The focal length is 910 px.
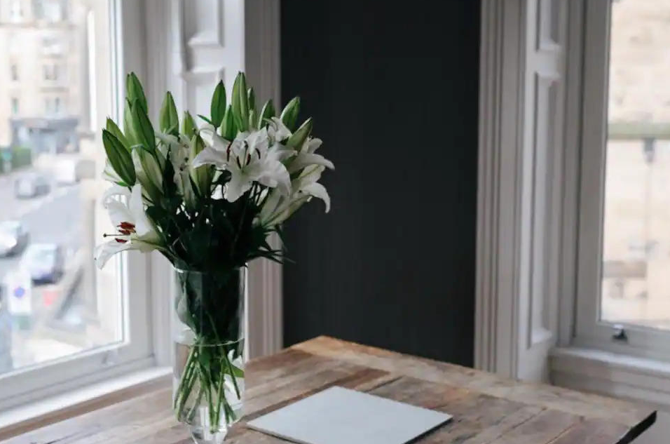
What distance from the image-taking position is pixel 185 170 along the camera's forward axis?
1263 mm

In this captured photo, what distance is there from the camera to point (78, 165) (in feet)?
7.45

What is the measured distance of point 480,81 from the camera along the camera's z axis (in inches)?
95.2

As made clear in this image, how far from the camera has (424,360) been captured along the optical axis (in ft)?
6.80

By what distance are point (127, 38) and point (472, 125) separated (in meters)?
0.94

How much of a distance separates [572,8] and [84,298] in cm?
151

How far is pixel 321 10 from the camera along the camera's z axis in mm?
2586

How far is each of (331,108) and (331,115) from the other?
0.02m

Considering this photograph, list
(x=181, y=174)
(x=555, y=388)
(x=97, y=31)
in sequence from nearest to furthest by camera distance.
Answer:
(x=181, y=174) < (x=555, y=388) < (x=97, y=31)

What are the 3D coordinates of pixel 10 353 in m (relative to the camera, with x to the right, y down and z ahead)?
(-0.77, 0.31, 2.16)

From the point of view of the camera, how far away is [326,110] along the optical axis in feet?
8.58

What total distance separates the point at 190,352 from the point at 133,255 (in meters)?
1.10

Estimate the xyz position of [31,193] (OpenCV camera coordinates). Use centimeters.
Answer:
(-73, -7, 217)

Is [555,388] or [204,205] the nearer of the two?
[204,205]

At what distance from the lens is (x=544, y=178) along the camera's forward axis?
250 cm

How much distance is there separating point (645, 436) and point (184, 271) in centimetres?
161

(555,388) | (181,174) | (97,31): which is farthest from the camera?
(97,31)

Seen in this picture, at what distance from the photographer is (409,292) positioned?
103 inches

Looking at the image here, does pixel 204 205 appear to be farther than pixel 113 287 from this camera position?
No

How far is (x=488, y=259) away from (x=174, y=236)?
4.39 ft

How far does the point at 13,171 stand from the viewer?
7.01 feet

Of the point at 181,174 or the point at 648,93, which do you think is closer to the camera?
the point at 181,174

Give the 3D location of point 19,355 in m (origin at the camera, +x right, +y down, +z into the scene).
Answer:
(-0.76, 0.32, 2.18)
